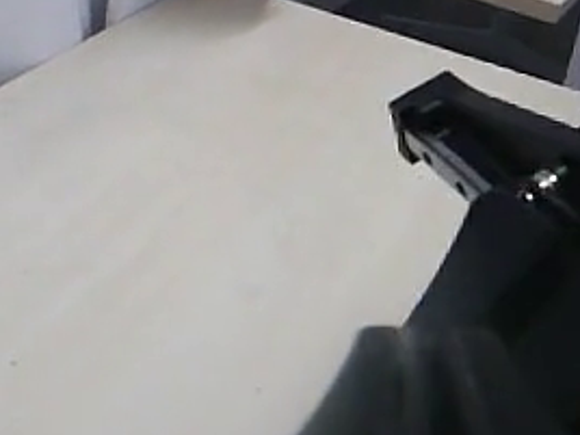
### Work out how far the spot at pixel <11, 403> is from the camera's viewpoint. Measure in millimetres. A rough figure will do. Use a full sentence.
From the lens, the spot at pixel <11, 403> is about 501 mm away.

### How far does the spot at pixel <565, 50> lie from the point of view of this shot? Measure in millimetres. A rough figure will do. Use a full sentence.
The camera sees the spot at pixel <565, 50> at a depth of 1168 mm.

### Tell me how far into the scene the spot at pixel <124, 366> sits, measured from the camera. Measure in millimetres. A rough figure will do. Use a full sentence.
The estimated depth of the spot at pixel <124, 366> from the camera is 531 mm.

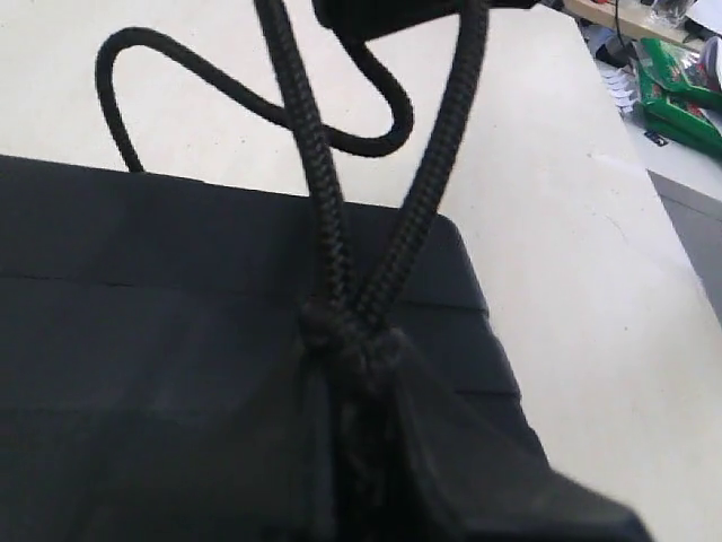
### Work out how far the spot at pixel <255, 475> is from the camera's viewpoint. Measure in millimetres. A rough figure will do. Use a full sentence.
From the lens, the spot at pixel <255, 475> is about 62 mm away.

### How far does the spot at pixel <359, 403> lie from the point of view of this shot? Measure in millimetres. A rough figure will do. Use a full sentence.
The camera sees the spot at pixel <359, 403> at a depth of 97 mm.

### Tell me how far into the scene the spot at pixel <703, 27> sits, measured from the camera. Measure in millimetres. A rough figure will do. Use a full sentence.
The estimated depth of the spot at pixel <703, 27> from the camera is 1156 mm.

